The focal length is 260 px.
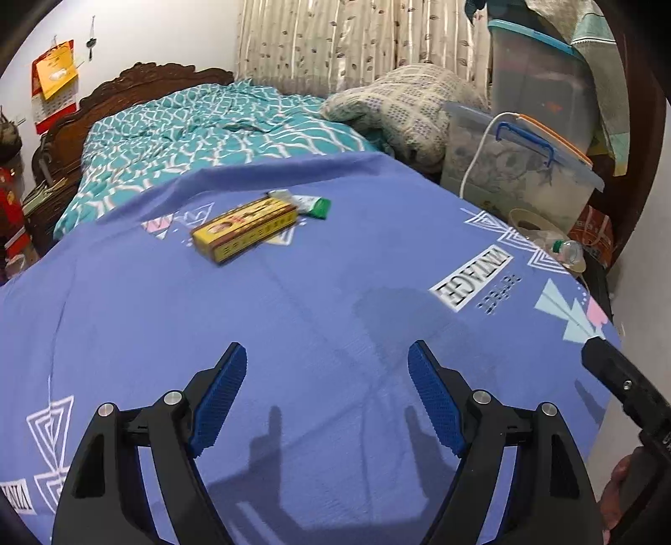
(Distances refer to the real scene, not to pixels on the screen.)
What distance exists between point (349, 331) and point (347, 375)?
3.9 centimetres

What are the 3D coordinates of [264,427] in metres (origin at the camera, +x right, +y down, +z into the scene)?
(-0.040, 0.090, 0.138)

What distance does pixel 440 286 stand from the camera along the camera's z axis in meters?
0.242

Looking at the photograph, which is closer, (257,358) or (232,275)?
(257,358)

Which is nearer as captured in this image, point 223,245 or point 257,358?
point 257,358

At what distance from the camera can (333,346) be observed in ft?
0.611

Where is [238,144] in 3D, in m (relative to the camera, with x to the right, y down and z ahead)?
(-0.289, -0.441, 0.700)

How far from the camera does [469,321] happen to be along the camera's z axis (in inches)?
8.19

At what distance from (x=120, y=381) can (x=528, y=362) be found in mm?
346

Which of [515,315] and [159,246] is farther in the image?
[159,246]

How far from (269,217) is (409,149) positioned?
542 mm

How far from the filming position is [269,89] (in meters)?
1.446

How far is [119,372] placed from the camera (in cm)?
14.8

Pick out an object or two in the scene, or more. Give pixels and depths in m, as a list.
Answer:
- teal quilt (210, 130): 0.854 m
- purple sheet (336, 336): 0.194 m
- yellow box (245, 231): 0.263 m

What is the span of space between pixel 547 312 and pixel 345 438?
0.264m

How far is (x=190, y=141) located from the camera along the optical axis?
0.734 meters

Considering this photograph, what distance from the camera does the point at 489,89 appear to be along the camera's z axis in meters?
0.741

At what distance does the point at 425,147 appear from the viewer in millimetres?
588
